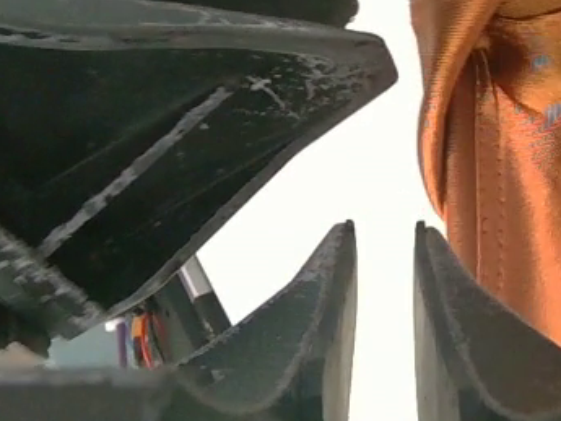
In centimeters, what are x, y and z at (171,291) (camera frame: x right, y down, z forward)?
(-6.2, 4.7, 43.2)

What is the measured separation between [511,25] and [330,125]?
4.5 centimetres

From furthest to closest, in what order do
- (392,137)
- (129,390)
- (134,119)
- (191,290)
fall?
(191,290), (392,137), (134,119), (129,390)

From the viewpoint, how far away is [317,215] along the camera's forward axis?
280 mm

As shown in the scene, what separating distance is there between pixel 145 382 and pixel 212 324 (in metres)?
0.375

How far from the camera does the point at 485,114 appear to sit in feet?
0.528

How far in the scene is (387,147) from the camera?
229mm

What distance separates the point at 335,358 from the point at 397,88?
142mm

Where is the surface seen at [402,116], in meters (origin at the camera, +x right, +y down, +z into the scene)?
(0.039, -0.030, 0.218)

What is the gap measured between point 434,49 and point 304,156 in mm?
126

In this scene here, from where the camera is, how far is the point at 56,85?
0.128 metres

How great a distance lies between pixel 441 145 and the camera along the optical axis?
0.167 meters

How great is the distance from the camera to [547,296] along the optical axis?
0.160 meters

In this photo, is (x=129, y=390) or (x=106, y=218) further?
(x=106, y=218)

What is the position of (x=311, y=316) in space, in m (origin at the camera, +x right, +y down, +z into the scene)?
(0.005, 0.014, 0.096)

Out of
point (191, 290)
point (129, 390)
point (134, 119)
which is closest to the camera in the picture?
point (129, 390)

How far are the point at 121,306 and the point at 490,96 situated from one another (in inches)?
3.65

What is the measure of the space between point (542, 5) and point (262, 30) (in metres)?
0.056

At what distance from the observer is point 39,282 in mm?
137

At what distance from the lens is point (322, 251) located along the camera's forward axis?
0.127 m

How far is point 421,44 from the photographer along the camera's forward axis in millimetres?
162

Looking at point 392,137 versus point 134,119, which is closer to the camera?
point 134,119
